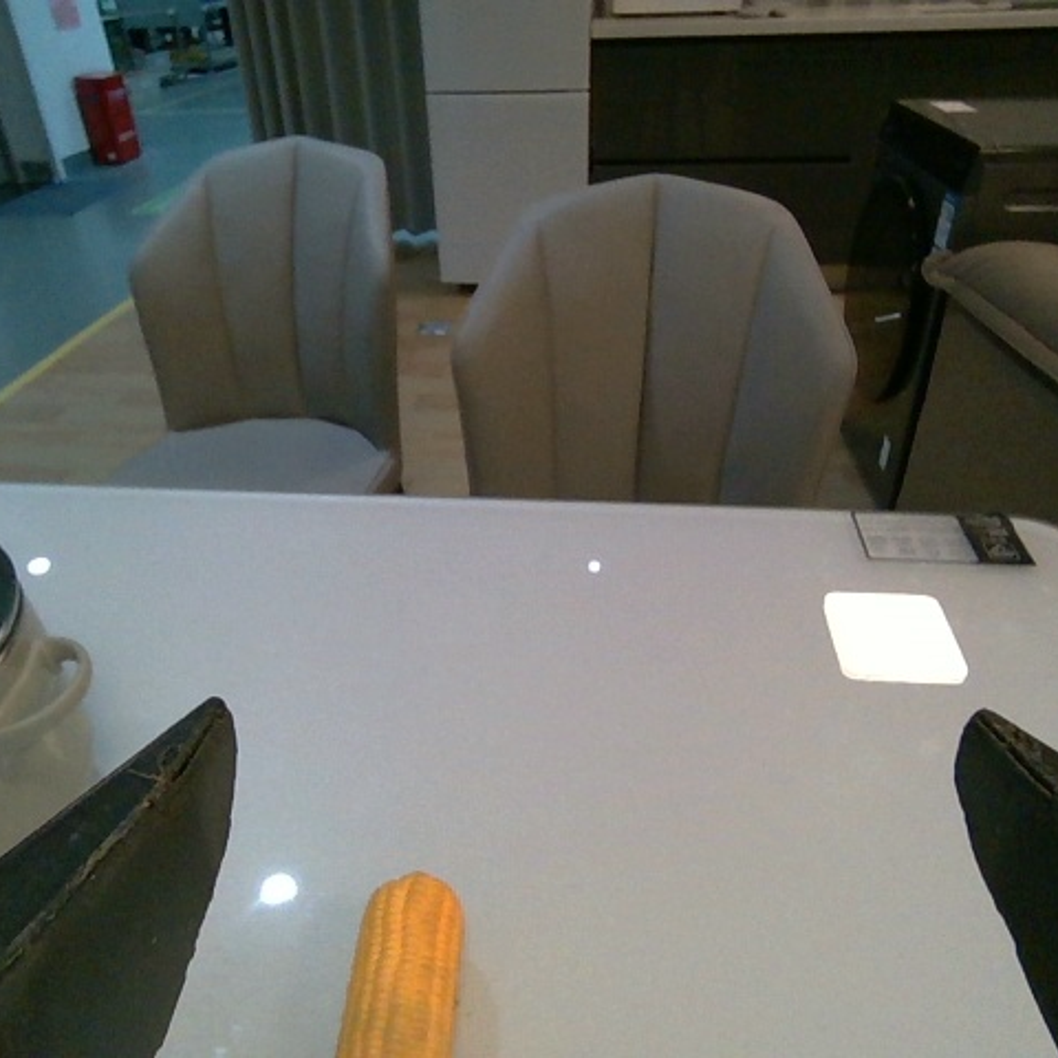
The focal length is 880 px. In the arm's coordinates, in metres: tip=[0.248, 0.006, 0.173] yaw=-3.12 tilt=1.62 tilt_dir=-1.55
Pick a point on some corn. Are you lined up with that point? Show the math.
Corn: pixel (402, 970)
Going straight down, the gripper lands: below the picture
Offset right in the picture ≈ -0.068 m
Offset up in the picture ≈ 0.169 m
Picture right, in the arm's axes = (cos(yaw), sin(yaw)) = (cos(-3.12), sin(-3.12)) = (-1.000, -0.022)
Picture up, in the arm's axes = (-sin(yaw), cos(yaw)) = (0.022, -1.000)
Move = offset right × picture right + offset up × picture up = -0.068 × (-1.000, -0.022) + 0.169 × (0.022, -1.000) = (0.072, -0.168) m
Target = tip + move = (0.248, 0.006) + (0.072, -0.168) = (0.320, -0.162) m
Length of the move = √(0.072² + (-0.168)²) = 0.183 m
Lined up (within 0.02 m)? 0.183 ≥ 0.02, so no
